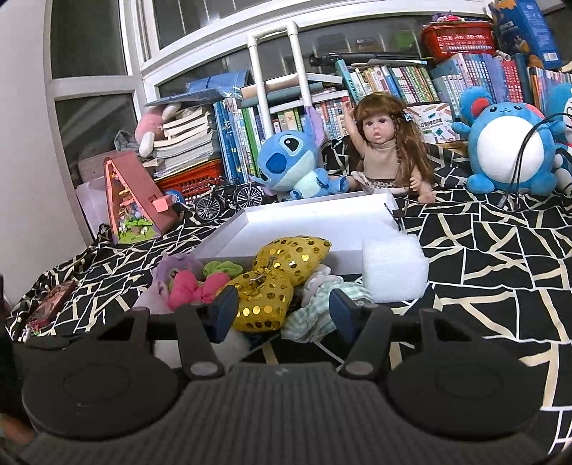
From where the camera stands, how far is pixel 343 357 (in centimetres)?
19.4

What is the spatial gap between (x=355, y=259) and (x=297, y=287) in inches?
3.58

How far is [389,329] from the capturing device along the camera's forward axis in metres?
0.07

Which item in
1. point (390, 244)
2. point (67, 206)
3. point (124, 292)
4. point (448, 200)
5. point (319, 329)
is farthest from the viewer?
point (67, 206)

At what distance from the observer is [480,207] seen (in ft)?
1.15

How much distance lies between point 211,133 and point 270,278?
1.762 feet

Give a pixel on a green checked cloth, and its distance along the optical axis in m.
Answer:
(318, 311), 0.185 m

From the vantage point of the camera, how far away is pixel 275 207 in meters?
0.54

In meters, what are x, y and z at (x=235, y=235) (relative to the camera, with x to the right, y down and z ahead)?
(-0.089, 0.014, 0.506)

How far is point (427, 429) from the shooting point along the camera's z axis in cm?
3.4

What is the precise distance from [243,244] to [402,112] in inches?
15.72

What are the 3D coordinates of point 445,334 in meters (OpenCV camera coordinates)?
(0.053, 0.035, 0.070)

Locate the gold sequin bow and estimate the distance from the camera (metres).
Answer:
(272, 282), 0.209 metres

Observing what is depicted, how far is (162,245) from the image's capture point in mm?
560

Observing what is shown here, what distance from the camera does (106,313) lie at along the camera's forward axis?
0.32 metres

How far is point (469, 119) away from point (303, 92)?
1.281 ft

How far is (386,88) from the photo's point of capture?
57.8 centimetres

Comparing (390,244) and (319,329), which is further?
(390,244)

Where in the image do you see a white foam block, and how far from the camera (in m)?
(393, 272), 0.231 m

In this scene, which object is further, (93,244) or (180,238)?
(93,244)
